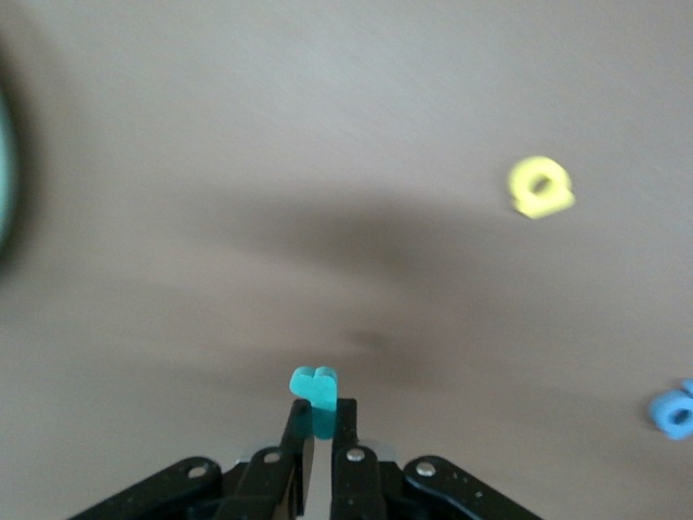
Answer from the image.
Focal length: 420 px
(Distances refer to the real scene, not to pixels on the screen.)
Query: Measure the straight-line distance from point column 649, row 429 to point column 470, row 134.
Result: 0.20 meters.
Query: Measure the straight-line distance from point column 544, row 308 to point column 612, row 309.
Result: 0.04 meters.
Query: Measure the straight-line distance from point column 218, row 133 to point column 394, row 184.
Result: 0.09 meters.
